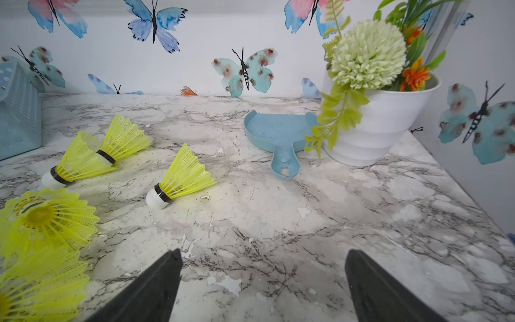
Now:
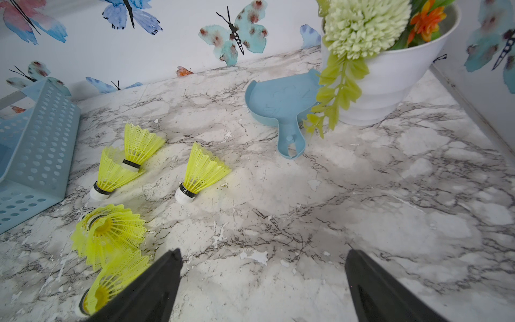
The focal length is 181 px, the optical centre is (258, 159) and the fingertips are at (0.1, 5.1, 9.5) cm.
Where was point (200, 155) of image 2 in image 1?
[188, 155]
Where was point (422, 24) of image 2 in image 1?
[412, 78]
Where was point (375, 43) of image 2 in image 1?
[376, 76]
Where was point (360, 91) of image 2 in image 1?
[361, 117]
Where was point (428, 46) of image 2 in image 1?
[418, 93]
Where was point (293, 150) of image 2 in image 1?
[287, 170]
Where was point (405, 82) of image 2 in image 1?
[397, 125]
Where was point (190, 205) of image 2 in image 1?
[161, 212]
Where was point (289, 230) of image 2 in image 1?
[271, 257]
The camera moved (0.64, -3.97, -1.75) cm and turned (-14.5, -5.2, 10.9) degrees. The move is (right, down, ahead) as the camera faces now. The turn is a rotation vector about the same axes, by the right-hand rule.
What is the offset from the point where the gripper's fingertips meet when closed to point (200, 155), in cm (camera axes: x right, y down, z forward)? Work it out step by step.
Match in image 1: (188, 155)
Lens distortion: small
With the camera's turn undone = (188, 155) rotated by (14.5, 5.2, -10.9) degrees = (201, 121)
Parallax in y = 121 − 155 = -34 px
Pixels from centre = 121 − 159 = -38 px
Depth = (focal length × move down − pixels from centre × move ahead) / parallax = (181 × (-3.97) − (-38) × (-1.75)) / (-34) = (-718.57 − 66.5) / (-34) = -785.07 / (-34) = 23.1 cm
Right of the camera = (x − centre x) × depth / focal length = (200 − 258) × 23.1 / 181 = -7.4 cm
Down from the camera = (y − centre y) × depth / focal length = (155 − 159) × 23.1 / 181 = -0.5 cm
From the fingertips = (right, down, depth) − fingertips = (-7.4, -0.5, 23.1) − (0.1, 5.1, 9.5) = (-7.5, -5.6, 13.6) cm
Between the fingers? no
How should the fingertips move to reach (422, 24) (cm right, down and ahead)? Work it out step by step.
Match in image 1: (412, 78)
Lens distortion: small
With the camera's turn undone = (412, 78) rotated by (14.5, 5.2, -10.9) degrees = (450, -39)
Parallax in y = -39 − 24 = -63 px
Pixels from centre = -39 − 159 = -198 px
Depth = (focal length × move down − pixels from centre × move ahead) / parallax = (181 × (-3.97) − (-198) × (-1.75)) / (-63) = (-718.57 − 346.5) / (-63) = -1065.07 / (-63) = 16.9 cm
Right of the camera ≈ 15.4 cm
Down from the camera ≈ -11.9 cm
From the fingertips = (right, down, depth) − fingertips = (15.4, -11.9, 16.9) − (0.1, 5.1, 9.5) = (15.3, -17.0, 7.4) cm
Between the fingers? no
